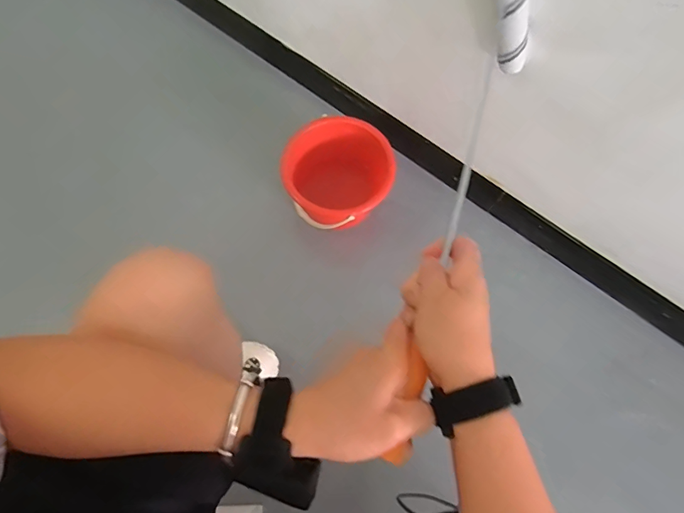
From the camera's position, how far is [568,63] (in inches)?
24.33

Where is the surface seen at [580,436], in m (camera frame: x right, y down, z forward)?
(0.421, 0.318, 0.772)

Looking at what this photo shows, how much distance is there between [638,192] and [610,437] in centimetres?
42.5

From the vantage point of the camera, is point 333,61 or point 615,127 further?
point 333,61

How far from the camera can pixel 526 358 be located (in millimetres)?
822

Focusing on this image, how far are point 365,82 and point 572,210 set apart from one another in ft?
1.41

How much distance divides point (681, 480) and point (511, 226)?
51.8 centimetres

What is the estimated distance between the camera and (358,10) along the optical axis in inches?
28.54

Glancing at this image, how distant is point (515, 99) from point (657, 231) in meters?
0.31

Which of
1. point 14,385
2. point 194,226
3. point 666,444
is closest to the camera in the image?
point 14,385

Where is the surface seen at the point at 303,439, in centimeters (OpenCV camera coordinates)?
(-2.5, 12.1, 28.6)

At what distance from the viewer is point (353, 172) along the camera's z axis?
835 millimetres

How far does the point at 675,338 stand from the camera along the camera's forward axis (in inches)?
28.82

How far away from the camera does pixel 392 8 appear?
0.70 metres

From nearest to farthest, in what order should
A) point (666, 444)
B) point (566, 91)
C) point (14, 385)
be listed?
point (14, 385)
point (566, 91)
point (666, 444)

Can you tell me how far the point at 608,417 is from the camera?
0.76 m

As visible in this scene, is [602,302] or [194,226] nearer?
[602,302]

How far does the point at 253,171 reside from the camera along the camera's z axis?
3.517 feet

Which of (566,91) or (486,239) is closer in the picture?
(566,91)

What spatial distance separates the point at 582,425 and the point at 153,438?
29.31 inches

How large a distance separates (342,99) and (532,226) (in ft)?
1.42

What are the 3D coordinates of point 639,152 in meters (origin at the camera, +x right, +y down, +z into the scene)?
(0.449, -0.156, 0.663)

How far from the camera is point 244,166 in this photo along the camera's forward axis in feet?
3.46
